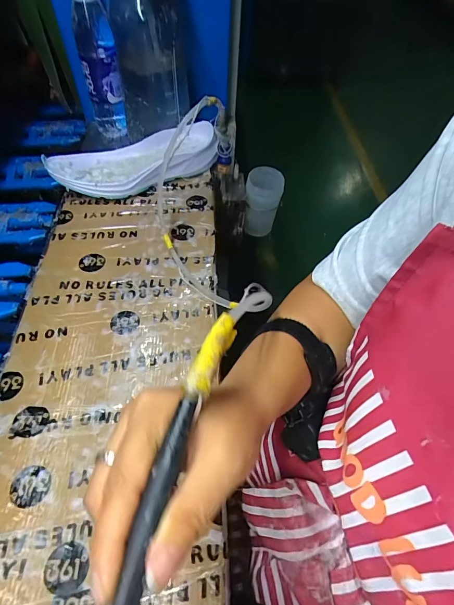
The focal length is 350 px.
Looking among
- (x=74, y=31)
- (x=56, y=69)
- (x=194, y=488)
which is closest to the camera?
(x=194, y=488)

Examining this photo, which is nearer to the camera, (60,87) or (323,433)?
(323,433)

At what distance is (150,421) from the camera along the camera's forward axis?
0.537 feet

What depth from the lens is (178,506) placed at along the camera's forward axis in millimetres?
150

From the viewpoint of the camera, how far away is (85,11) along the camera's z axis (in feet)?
1.715

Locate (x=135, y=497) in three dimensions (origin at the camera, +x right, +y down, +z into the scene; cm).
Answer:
(-3.9, 8.2, 14.7)

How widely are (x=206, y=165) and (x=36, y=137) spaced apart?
0.391 meters

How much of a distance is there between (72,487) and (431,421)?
0.299m

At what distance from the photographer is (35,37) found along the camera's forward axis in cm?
62.3

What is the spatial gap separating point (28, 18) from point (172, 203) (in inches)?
16.39

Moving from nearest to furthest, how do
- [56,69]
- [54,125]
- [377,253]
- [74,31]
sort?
[377,253], [74,31], [56,69], [54,125]

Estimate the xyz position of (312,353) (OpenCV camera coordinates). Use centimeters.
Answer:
(6.8, 4.0, 27.6)

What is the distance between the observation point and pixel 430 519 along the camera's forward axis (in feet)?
0.541

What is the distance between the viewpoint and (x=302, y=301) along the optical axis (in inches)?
12.33

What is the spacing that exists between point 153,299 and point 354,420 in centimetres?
29.4

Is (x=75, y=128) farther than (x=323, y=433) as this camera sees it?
Yes

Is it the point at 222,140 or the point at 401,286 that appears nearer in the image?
the point at 401,286

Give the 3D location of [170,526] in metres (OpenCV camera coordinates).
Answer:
(-0.023, 0.093, 0.145)

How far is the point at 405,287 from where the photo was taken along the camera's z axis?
0.690 ft

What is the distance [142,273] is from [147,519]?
1.157 feet

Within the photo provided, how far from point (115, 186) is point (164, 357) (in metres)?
0.296

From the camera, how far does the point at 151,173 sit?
0.539 m

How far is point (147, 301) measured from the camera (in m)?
0.439
